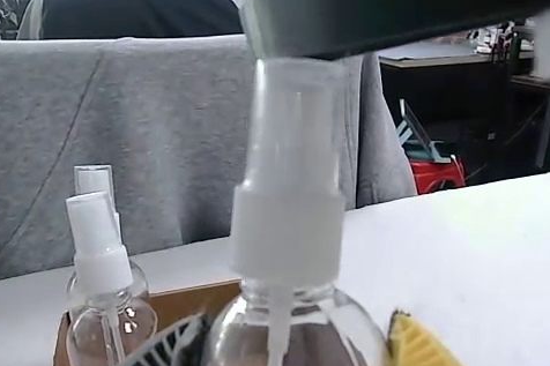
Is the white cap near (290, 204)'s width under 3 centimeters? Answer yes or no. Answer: yes
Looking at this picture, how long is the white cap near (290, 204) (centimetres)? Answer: 4.2 centimeters
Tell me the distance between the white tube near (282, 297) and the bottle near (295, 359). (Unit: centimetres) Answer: 1.2 centimeters
